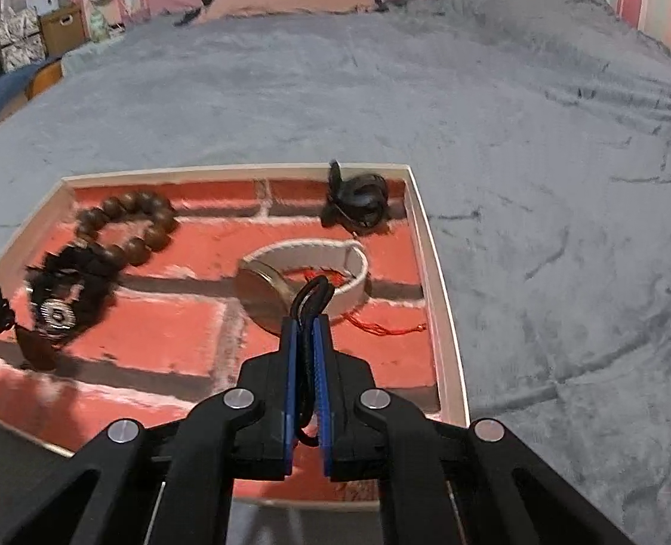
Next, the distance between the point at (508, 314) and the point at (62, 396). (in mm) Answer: 290 millimetres
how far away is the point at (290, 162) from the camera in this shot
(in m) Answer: 0.346 metres
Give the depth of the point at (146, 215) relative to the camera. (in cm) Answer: 29.2 centimetres
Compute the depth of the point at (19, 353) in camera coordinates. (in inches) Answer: 7.4 inches
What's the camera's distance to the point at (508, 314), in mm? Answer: 227 millimetres
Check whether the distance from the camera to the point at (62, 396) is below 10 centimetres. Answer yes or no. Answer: no
